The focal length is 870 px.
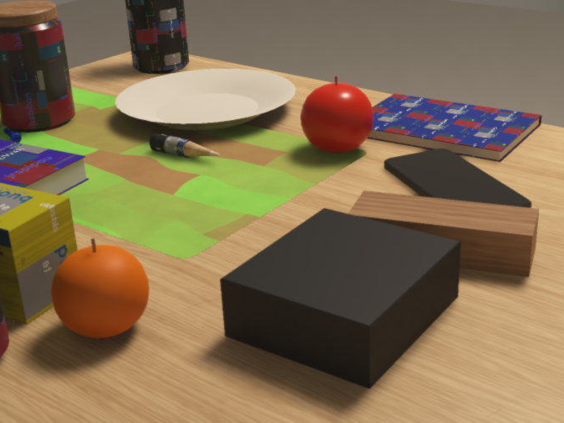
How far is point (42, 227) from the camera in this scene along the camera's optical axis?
0.62 metres

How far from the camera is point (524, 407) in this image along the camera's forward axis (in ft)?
1.70

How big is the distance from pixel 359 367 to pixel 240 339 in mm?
95

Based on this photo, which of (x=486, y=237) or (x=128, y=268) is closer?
(x=128, y=268)

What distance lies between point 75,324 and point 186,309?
8.8 centimetres

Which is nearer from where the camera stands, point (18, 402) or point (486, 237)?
point (18, 402)

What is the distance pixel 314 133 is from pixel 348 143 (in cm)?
3.6

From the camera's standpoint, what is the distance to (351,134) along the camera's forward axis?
87.1 centimetres

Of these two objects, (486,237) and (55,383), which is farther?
(486,237)

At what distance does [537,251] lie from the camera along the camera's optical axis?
0.69 metres

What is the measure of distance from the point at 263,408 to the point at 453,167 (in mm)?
391

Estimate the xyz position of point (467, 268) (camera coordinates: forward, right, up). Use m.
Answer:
(0.670, 0.144, -0.044)

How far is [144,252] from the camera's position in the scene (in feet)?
2.37

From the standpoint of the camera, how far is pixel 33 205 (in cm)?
63.0

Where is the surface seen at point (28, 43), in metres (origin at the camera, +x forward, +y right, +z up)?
(0.961, -0.280, 0.186)

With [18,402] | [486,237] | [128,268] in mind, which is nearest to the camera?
[18,402]

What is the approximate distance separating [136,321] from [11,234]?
10.4 cm

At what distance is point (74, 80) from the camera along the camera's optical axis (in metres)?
1.20

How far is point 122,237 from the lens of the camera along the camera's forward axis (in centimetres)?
74.7

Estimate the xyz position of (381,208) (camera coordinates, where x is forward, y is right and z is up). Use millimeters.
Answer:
(695, 80, 2)

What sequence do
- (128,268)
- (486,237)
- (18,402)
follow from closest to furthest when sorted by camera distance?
1. (18,402)
2. (128,268)
3. (486,237)

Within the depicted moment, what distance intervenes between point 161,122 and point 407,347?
47.9cm

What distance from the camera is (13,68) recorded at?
97.1 centimetres
